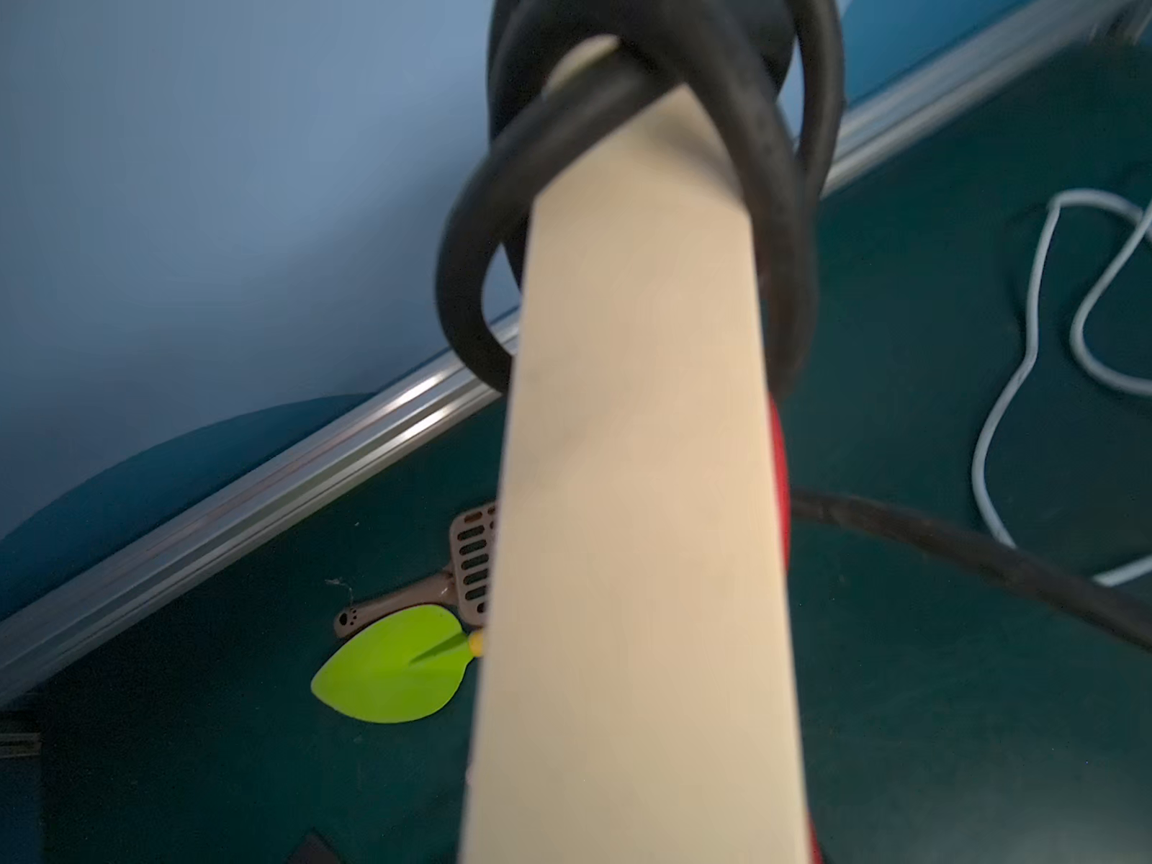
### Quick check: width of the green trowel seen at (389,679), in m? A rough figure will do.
0.08 metres

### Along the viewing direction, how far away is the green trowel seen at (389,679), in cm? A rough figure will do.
32 centimetres

